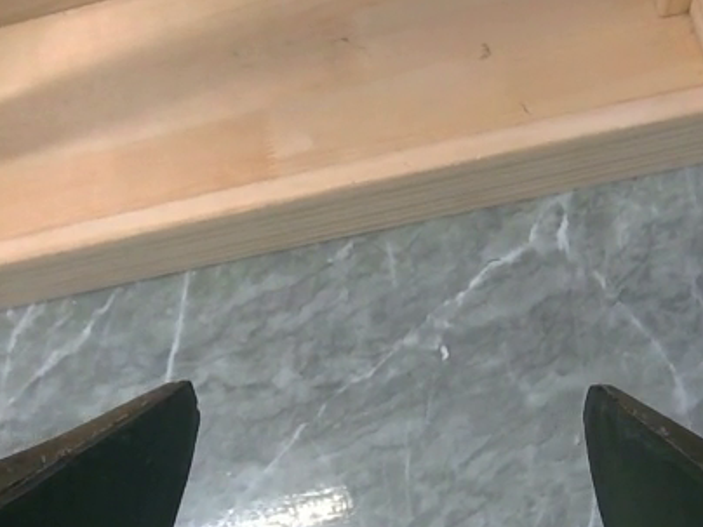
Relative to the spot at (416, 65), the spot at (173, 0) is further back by 7.0 centimetres.
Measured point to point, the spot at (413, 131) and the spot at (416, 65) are 4.7 centimetres apart.
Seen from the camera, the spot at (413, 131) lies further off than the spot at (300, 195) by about 5.4 centimetres.
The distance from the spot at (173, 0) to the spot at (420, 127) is 21.0 centimetres.
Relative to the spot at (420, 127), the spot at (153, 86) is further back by 6.2 centimetres.
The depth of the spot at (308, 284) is 39.2 centimetres.
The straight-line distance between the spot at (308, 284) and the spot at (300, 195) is 5.9 centimetres.
